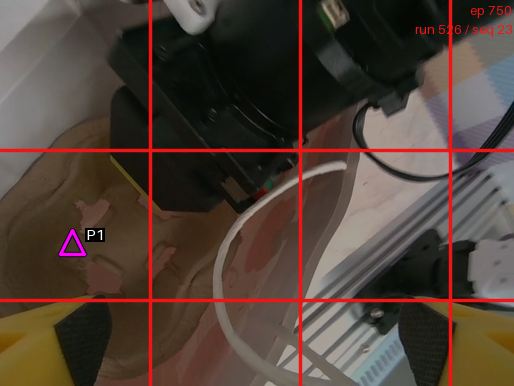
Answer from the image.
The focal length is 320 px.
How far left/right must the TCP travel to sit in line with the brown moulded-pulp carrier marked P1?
Left by 3.6in.

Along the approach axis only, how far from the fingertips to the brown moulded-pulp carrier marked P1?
~2.5in.

